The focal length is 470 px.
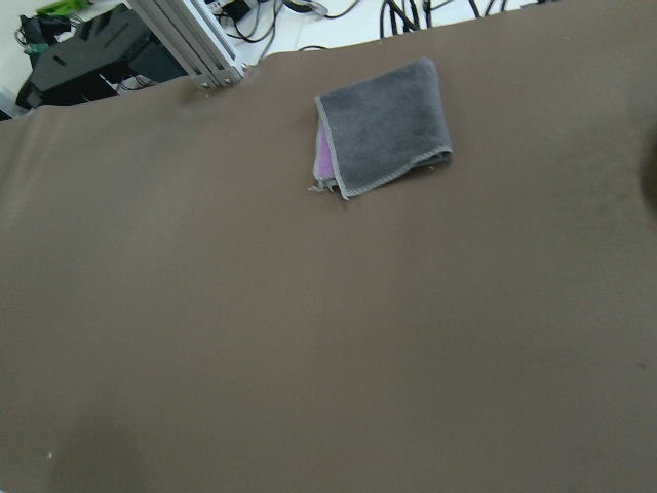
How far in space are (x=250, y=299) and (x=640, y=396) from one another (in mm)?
303

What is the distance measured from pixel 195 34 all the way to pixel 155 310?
0.30 m

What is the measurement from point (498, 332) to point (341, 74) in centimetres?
32.3

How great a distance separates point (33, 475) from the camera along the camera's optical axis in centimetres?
44.4

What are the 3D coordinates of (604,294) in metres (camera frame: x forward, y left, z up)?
(0.322, -0.186, -0.034)

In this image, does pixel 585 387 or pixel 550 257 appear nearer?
pixel 585 387

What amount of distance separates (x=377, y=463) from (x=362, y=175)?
24.2cm

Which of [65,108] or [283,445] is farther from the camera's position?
[65,108]

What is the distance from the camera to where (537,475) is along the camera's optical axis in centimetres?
29.2

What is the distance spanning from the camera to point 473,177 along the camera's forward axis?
1.312 feet

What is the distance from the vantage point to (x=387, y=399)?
34.8 centimetres

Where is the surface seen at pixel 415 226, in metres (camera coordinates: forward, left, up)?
(0.401, -0.072, 0.016)

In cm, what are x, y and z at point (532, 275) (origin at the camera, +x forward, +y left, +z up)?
(34.6, -14.8, -2.2)

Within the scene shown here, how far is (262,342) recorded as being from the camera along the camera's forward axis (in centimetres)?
41.0

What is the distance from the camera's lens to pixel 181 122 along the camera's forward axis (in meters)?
0.59

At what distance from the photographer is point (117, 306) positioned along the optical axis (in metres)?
0.50

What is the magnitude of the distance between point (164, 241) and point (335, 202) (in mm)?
198

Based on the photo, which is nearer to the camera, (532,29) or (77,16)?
(532,29)

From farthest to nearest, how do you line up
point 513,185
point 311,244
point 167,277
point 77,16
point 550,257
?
point 77,16 > point 167,277 > point 311,244 > point 513,185 > point 550,257

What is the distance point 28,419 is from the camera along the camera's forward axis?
0.48 m

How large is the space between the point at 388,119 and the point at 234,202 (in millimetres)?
178

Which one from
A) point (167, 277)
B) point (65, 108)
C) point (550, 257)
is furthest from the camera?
point (65, 108)

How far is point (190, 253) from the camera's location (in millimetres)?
490
